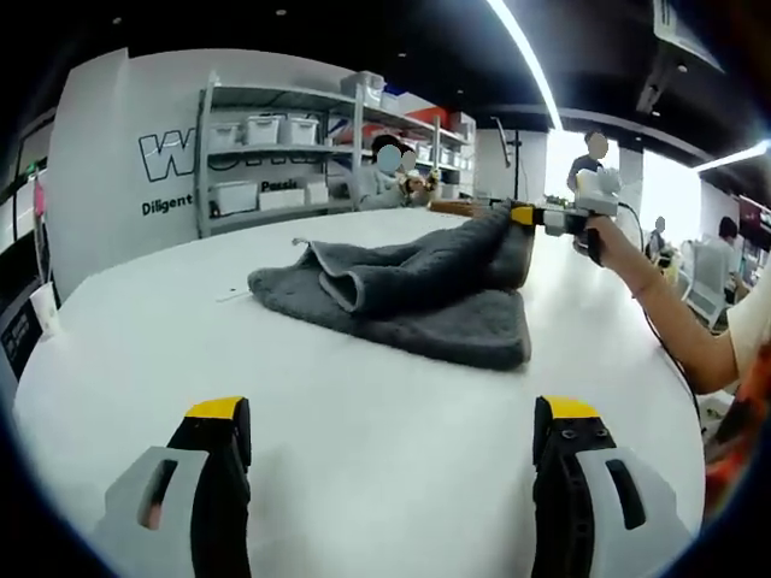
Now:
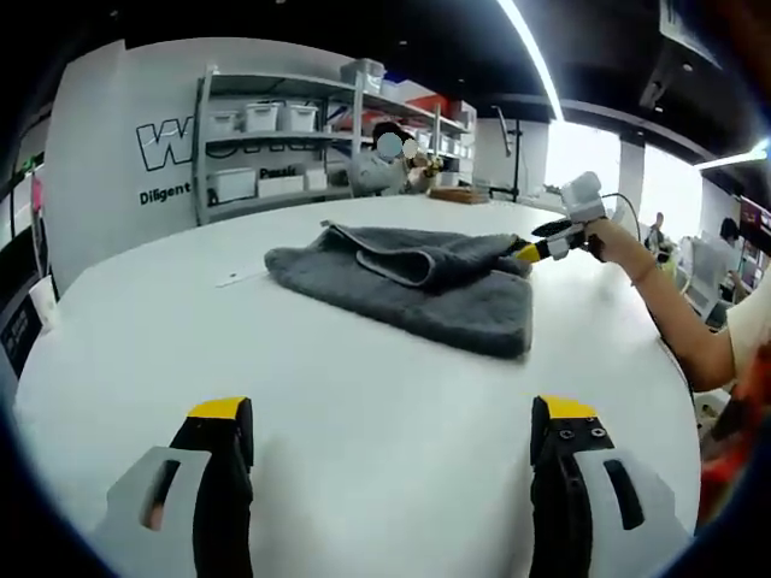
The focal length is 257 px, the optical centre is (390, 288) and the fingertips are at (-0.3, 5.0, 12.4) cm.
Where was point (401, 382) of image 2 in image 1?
[398, 400]
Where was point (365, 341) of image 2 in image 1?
[358, 360]
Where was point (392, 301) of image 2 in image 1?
[384, 320]
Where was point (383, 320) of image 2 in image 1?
[379, 341]
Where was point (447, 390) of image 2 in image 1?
[445, 404]
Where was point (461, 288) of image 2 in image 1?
[456, 302]
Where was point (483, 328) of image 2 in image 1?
[481, 341]
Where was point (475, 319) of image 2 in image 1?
[471, 333]
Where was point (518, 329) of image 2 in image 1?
[517, 341]
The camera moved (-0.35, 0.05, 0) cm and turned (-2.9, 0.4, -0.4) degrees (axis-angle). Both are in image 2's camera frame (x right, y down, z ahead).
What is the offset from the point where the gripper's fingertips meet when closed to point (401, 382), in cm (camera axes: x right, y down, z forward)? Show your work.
Same point in image 1: (398, 400)
Lens distortion: small
Without the rotation = (398, 400) rotated by (2.9, -0.4, 0.4) degrees = (395, 385)
Shift in x = 395 - 401 = -6 px, too small to triangulate
Depth by eye ≈ 17.5 cm
Right of the camera ≈ 0.8 cm
Down from the camera ≈ 6.7 cm
From the fingertips = (right, down, depth) - fingertips = (0.8, 6.7, 17.5) - (-0.3, 5.0, 12.4) = (1.1, 1.7, 5.1) cm
Between the fingers? no
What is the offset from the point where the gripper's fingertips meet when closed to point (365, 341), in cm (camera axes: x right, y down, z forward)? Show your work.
Same point in image 1: (358, 360)
Lens distortion: small
Without the rotation = (358, 360) rotated by (2.9, -0.4, 0.4) degrees = (356, 346)
Shift in x = 356 - 365 = -9 px, too small to triangulate
Depth by eye ≈ 21.7 cm
Right of the camera = (x - centre x) * depth / focal length = (365 - 390) * 21.7 / 257 = -2.1 cm
Down from the camera = (y - centre y) * depth / focal length = (341 - 288) * 21.7 / 257 = 4.5 cm
From the fingertips = (right, down, depth) - fingertips = (-2.1, 4.5, 21.7) - (-0.3, 5.0, 12.4) = (-1.8, -0.5, 9.3) cm
Between the fingers? no
